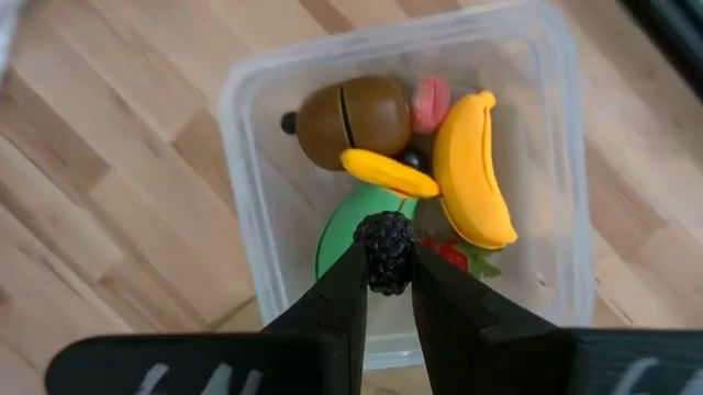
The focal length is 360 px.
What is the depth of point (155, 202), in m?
0.266
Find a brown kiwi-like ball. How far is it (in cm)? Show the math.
Location: (353, 115)
Edges: (298, 138), (406, 107)
Span in pixels = sqrt((406 - 298)^2 + (138 - 107)^2) = 112 px
Real span: about 6.3 cm
Distance = focal length * real span / span in pixels = 360 * 6.3 / 112 = 20.2 cm
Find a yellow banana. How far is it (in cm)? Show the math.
Location: (475, 204)
Edges: (459, 102), (482, 246)
Span in pixels = sqrt((482 - 459)^2 + (246 - 102)^2) = 146 px
Real span: about 8.8 cm
Distance = focal length * real span / span in pixels = 360 * 8.8 / 146 = 21.7 cm
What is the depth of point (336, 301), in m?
0.069
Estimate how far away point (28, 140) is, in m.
0.264
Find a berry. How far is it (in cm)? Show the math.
Location: (385, 229)
Edges: (384, 212), (384, 294)
Span in pixels = 294 - 212 = 82 px
Real span: about 2.4 cm
Distance = focal length * real span / span in pixels = 360 * 2.4 / 82 = 10.5 cm
